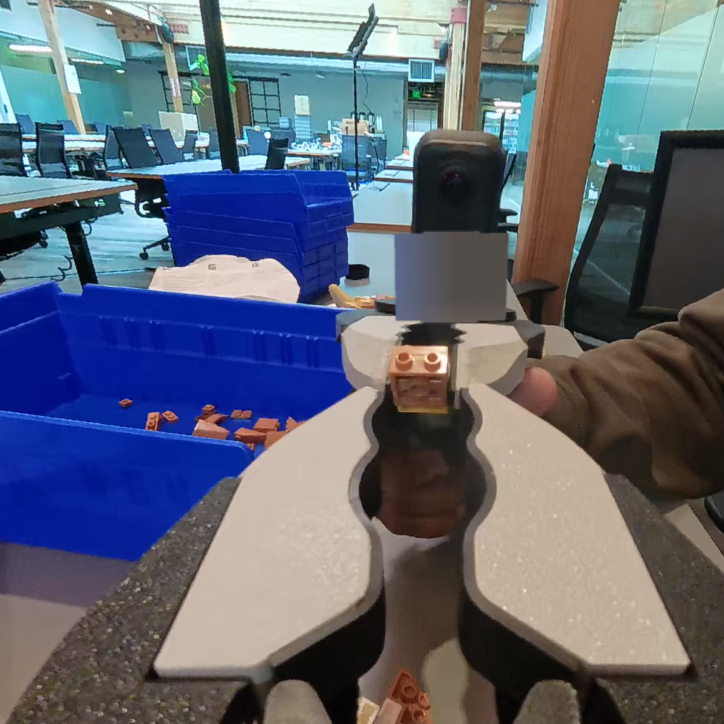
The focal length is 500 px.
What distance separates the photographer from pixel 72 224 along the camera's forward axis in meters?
3.024

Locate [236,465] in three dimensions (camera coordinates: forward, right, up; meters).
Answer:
(0.239, -0.057, -0.051)

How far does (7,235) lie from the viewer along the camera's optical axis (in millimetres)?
2321

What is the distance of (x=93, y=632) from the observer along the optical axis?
0.068 metres

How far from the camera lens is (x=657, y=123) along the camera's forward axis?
3.750 m

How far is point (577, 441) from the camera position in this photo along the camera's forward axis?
30.5cm

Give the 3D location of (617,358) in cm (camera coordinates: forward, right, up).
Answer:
(34.6, 18.7, -0.1)

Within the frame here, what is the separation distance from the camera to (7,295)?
44.9 cm

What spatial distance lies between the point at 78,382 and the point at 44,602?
263 millimetres

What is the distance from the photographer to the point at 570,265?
1.755 m

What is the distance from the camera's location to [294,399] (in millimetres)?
455

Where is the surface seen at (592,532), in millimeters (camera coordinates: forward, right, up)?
(75, 38, -28)

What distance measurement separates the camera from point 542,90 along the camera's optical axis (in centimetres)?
162.3
